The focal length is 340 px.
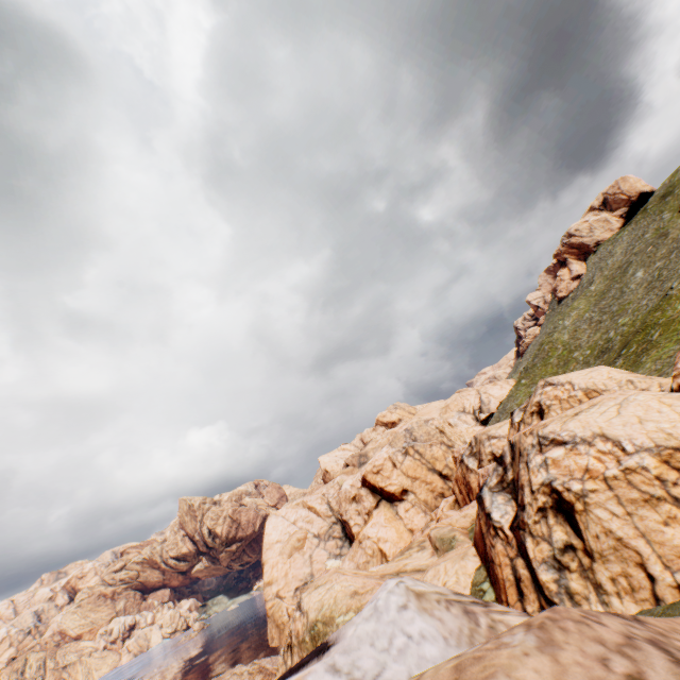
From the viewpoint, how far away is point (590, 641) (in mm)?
3211

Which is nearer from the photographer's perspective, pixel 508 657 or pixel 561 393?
pixel 508 657

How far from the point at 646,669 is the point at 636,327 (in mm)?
58385

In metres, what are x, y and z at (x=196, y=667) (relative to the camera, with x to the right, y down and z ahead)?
(-27.74, 63.15, 65.50)

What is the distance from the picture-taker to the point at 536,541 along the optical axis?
14.1 meters

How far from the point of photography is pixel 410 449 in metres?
65.8

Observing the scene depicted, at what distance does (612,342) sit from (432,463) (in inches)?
1393

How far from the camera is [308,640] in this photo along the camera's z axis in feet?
83.0

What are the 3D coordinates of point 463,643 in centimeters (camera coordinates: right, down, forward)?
(208, 511, 573)

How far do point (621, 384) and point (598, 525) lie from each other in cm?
1631

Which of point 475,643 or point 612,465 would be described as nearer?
point 475,643

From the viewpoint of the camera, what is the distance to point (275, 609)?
2301 inches

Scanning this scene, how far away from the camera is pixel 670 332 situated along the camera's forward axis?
3556cm

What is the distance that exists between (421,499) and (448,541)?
3198 cm

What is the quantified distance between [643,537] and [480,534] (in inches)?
406

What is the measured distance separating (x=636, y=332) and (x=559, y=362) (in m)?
23.9

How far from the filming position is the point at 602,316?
6506 cm

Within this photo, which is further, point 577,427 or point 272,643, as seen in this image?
point 272,643

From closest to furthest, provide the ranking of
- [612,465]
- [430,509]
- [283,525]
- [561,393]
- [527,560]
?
[612,465] < [527,560] < [561,393] < [430,509] < [283,525]

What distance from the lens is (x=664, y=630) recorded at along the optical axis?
3.67 meters

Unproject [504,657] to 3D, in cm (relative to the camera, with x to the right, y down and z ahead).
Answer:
(150, 290, 311)

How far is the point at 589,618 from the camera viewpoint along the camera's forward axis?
355 cm

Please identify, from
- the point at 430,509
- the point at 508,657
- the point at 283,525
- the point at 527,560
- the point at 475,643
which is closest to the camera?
the point at 508,657
